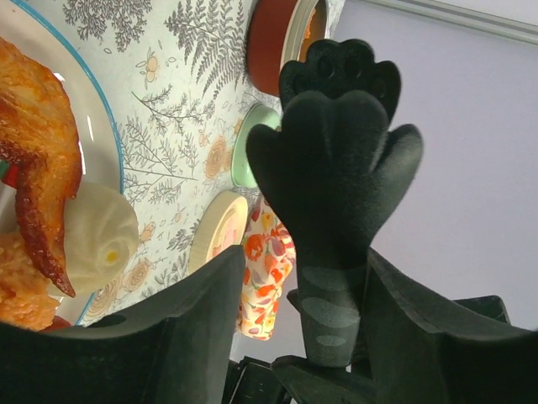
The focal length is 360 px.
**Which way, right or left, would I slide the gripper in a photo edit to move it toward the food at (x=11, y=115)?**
left

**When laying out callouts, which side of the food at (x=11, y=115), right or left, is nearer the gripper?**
right

